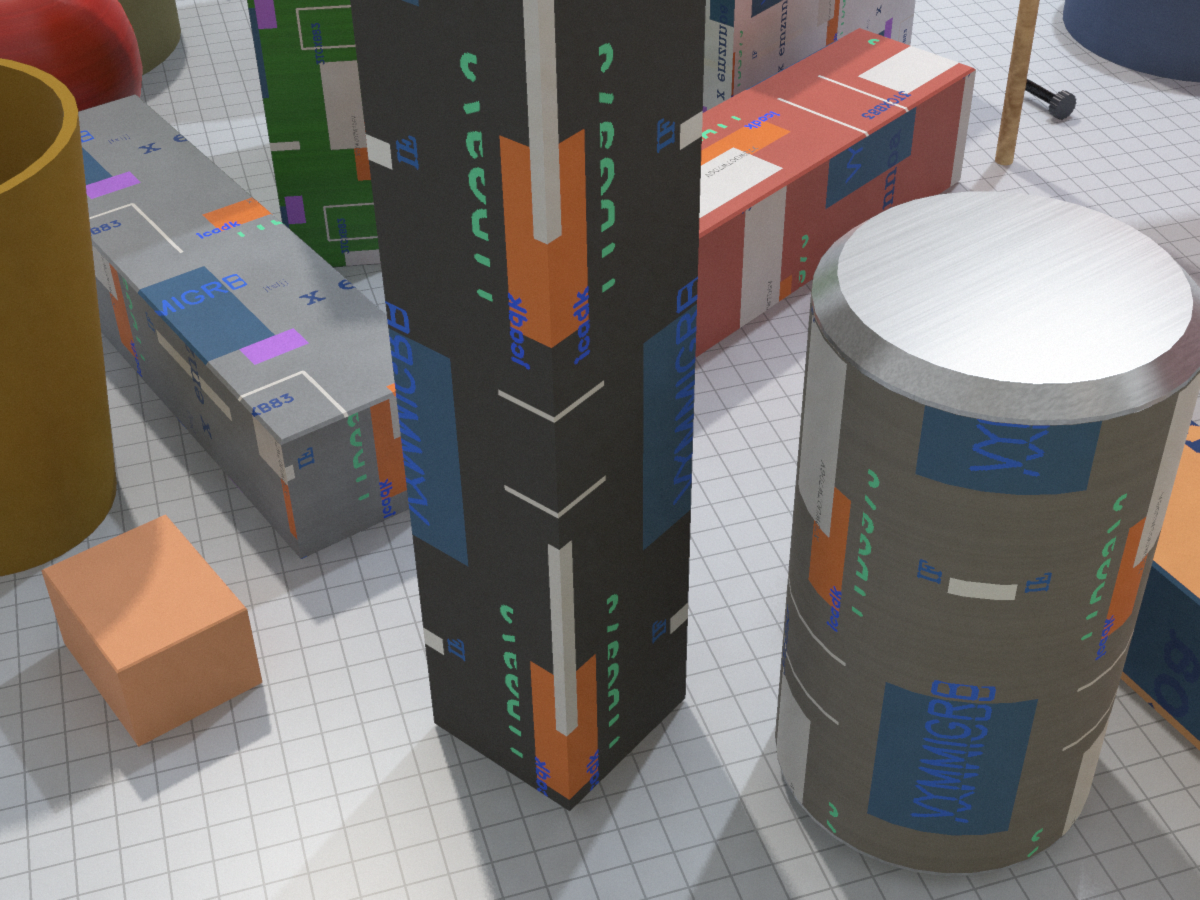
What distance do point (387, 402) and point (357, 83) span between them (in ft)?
0.396

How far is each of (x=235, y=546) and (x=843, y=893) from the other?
0.568 ft

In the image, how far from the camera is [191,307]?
41.9 cm

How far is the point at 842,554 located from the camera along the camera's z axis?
0.935 ft

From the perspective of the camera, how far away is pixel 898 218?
11.31 inches

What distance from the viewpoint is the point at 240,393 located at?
1.281 ft

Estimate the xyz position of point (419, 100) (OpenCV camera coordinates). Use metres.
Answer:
(-0.028, -0.054, 0.253)

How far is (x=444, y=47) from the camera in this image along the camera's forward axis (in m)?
0.243

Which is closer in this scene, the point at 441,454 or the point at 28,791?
the point at 441,454

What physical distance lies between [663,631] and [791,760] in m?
0.037

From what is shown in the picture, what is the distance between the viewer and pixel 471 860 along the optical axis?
0.330 m

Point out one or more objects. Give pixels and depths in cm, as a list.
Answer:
- box [242, 331]: 41.1 cm
- block [153, 628]: 34.8 cm

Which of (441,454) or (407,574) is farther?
(407,574)

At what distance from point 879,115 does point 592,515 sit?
23.8 cm

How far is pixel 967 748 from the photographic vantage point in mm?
297

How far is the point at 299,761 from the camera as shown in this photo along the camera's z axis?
350mm

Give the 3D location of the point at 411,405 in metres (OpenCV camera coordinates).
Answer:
(-0.035, -0.008, 0.299)

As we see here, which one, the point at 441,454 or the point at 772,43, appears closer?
the point at 441,454
